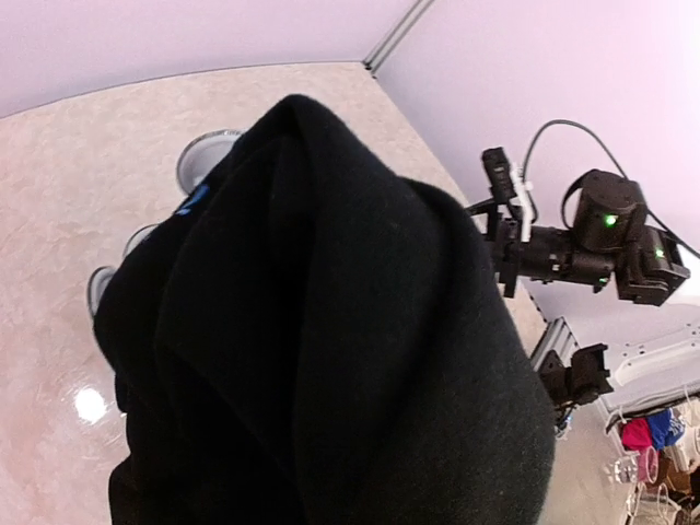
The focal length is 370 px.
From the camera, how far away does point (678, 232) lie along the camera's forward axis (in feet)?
1.70

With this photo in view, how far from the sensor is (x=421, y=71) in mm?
777

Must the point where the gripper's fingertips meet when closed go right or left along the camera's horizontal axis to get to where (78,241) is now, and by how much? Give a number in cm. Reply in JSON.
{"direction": "left", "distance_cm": 29.1}

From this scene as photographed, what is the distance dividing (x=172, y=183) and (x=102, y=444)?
0.31 meters

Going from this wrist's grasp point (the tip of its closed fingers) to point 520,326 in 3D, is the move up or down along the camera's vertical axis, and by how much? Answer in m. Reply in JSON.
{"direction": "down", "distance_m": 0.076}

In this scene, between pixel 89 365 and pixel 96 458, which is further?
pixel 89 365

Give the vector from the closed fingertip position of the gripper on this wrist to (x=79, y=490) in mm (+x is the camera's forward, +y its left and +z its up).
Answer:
(150, 246, -160)

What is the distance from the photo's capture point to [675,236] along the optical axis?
32.4 cm

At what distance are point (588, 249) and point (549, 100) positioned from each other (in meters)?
0.43

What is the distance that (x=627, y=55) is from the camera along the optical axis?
47.5 centimetres

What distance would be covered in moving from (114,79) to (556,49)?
0.74 meters

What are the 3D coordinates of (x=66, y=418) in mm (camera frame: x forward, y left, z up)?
(267, 263, -149)

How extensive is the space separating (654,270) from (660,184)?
361 mm

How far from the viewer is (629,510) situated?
24.20 inches

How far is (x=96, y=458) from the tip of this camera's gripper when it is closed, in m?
0.32

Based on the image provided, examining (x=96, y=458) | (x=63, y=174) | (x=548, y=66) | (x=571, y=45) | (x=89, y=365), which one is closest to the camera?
(x=96, y=458)

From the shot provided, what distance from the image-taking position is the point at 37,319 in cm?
28.7

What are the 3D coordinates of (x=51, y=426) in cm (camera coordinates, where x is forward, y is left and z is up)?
(25.6, 27.5, -15.5)

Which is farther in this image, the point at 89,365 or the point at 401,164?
the point at 401,164

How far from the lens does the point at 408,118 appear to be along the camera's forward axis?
2.782ft

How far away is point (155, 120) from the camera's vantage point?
45.4 cm

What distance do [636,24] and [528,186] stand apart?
45.7cm

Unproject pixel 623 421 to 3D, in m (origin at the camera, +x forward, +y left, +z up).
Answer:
(0.693, -0.659, -0.391)

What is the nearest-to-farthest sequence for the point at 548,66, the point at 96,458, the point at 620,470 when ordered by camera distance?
the point at 96,458 → the point at 548,66 → the point at 620,470

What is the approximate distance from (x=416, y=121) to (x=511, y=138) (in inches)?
9.13

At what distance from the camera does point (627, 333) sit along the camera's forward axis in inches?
25.95
